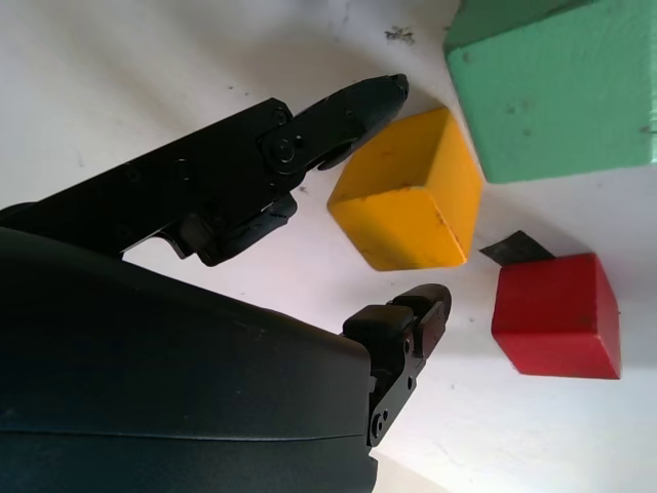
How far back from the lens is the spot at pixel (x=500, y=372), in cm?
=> approx. 33.5 cm
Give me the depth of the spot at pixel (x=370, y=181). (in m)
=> approx. 0.158 m
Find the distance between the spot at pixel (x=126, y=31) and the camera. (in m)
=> approx. 0.199 m
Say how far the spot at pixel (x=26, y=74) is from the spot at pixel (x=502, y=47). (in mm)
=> approx. 296 mm
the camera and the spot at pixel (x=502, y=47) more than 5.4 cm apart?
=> yes
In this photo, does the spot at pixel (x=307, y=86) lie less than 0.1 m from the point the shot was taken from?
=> no
